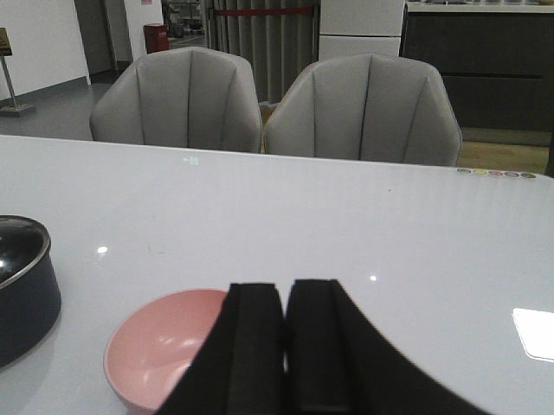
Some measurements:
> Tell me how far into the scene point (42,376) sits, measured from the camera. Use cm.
roughly 39.9 cm
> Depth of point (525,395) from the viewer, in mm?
roughly 376 mm
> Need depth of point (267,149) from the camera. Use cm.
roughly 110.2 cm
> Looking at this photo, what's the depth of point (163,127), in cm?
roughly 124.1 cm
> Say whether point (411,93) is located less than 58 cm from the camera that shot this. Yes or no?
no
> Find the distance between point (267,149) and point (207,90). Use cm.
roughly 26.2 cm
